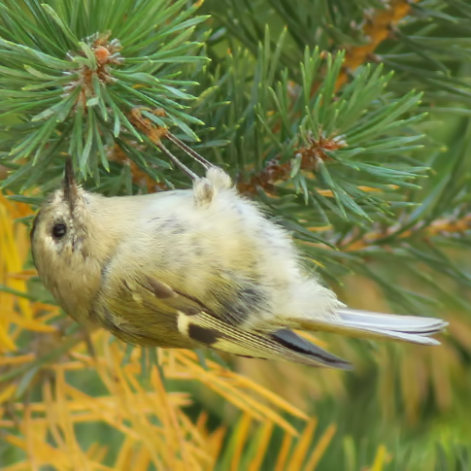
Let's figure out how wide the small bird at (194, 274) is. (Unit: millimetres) I'd estimate 37 mm.
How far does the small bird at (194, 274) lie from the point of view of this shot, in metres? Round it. 0.28 m, roughly.
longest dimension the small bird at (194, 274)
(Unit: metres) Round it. 0.08 m, roughly.
